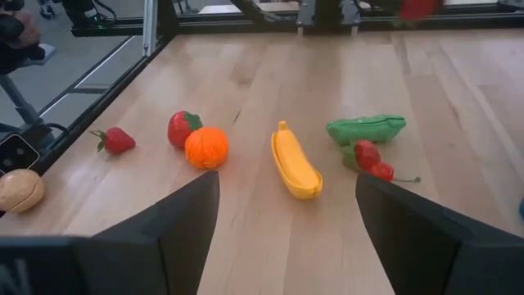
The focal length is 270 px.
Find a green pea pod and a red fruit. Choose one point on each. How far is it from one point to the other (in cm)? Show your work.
Green pea pod: at (377, 129), depth ≈ 31.0 cm
Red fruit: at (117, 142), depth ≈ 35.0 cm
Gap across the image ≈ 32.6 cm
Depth gap = 35.0 - 31.0 = 4.0 cm
Distance = sqrt(gap across the image^2 + depth gap^2) = sqrt(32.6^2 + 4.0^2) = 32.8 cm
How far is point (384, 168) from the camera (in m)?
0.274
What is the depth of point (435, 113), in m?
0.355
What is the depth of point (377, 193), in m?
0.091
